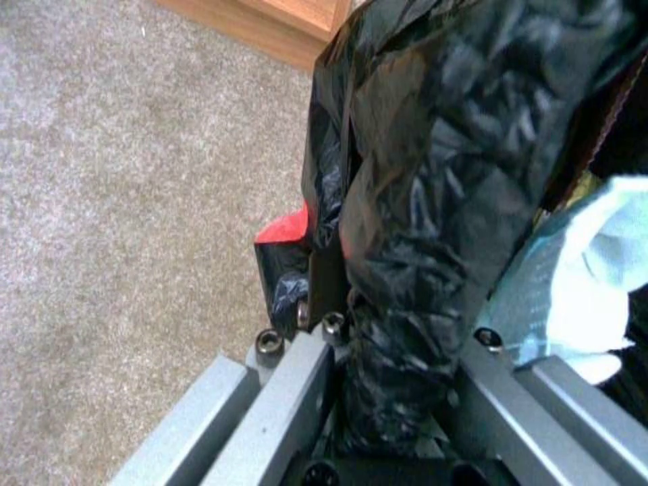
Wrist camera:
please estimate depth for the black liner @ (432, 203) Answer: 2.5in
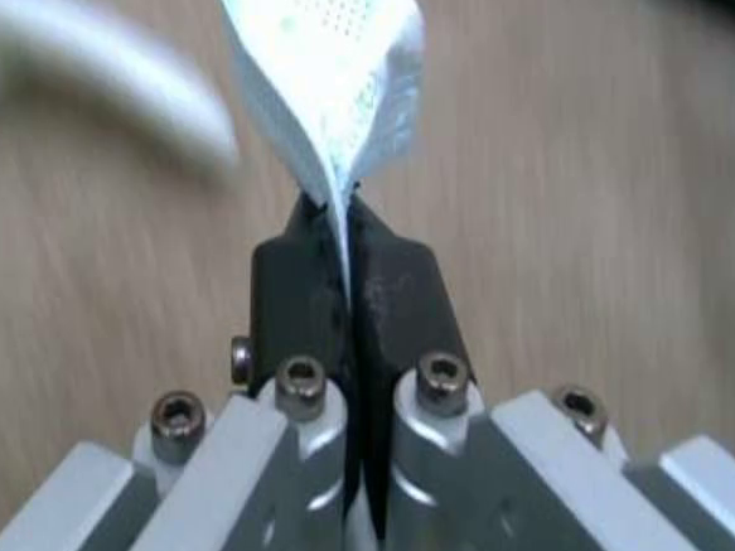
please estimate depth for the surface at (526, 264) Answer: 15.1in
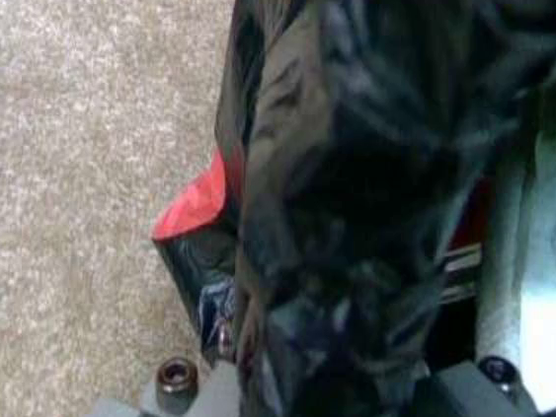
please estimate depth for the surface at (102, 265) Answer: 10.7in
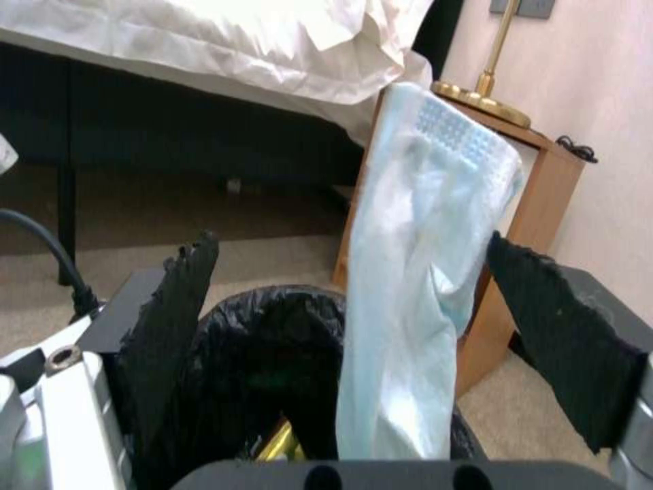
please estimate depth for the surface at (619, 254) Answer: 31.2in
